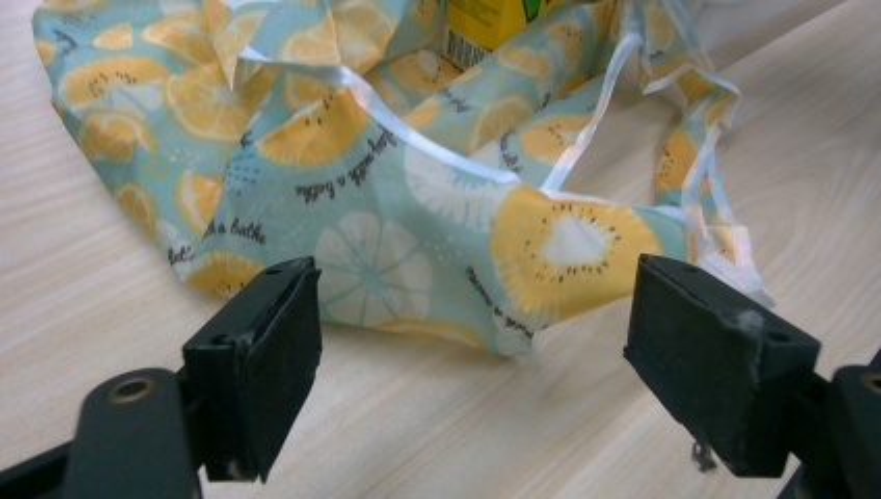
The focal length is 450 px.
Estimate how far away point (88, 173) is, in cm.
20.3
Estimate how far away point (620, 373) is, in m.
0.165
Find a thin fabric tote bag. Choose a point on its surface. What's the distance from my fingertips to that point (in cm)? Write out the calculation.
Where the fingertips would meet: pixel (479, 279), depth ~ 11.4 cm
Thin fabric tote bag: pixel (285, 134), depth ~ 15.0 cm
Forward = object depth - fingertip depth = 15.0 - 11.4 = 3.6 cm
Right of the fingertips ~ -6.1 cm
Down from the fingertips ~ -4.6 cm
Total distance = sqrt(forward**2 + right**2 + down**2) = sqrt(3.6**2 + (-6.1)**2 + (-4.6)**2) = 8.4 cm
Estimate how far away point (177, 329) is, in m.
0.163
